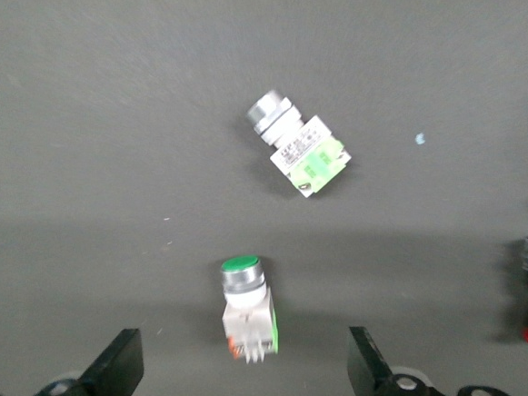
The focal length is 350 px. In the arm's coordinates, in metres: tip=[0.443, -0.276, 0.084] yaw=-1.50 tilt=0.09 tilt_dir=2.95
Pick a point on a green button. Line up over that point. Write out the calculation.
Green button: pixel (244, 262)
Where the gripper would land: (254, 298)
Gap right in the image ≈ -0.006 m
Gap up in the image ≈ 0.022 m
Image right, in the arm's axes = (cos(yaw), sin(yaw)) = (cos(-1.50), sin(-1.50)) = (0.071, -0.997)
Image up, in the arm's axes = (-sin(yaw), cos(yaw)) = (0.997, 0.071)
Move = gap right × image right + gap up × image up = -0.006 × (0.071, -0.997) + 0.022 × (0.997, 0.071) = (0.022, 0.008) m
Target = tip + move = (0.443, -0.276) + (0.022, 0.008) = (0.465, -0.268) m
Distance to move = √(0.022² + 0.008²) = 0.023 m
Lined up already (within 0.02 m)? 0.023 ≥ 0.02, so no
